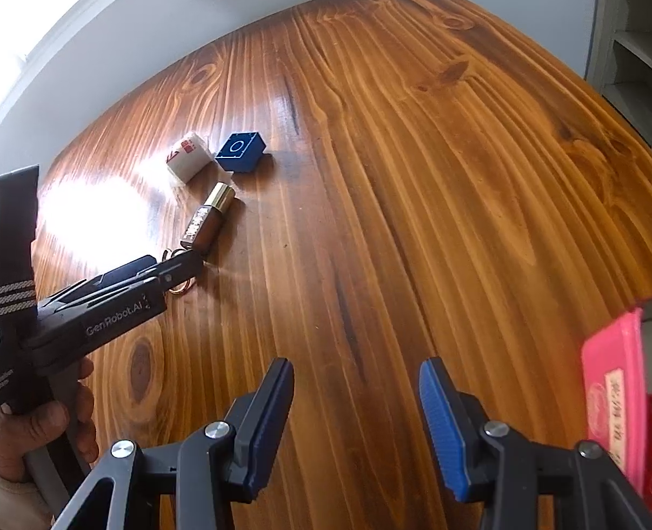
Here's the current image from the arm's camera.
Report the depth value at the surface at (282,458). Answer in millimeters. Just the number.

165

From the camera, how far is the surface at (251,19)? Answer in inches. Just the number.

22.2

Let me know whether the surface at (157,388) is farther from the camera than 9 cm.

yes

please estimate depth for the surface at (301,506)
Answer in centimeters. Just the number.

14.8

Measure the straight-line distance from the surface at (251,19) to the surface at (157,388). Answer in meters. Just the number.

0.713

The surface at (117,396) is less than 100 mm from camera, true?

no

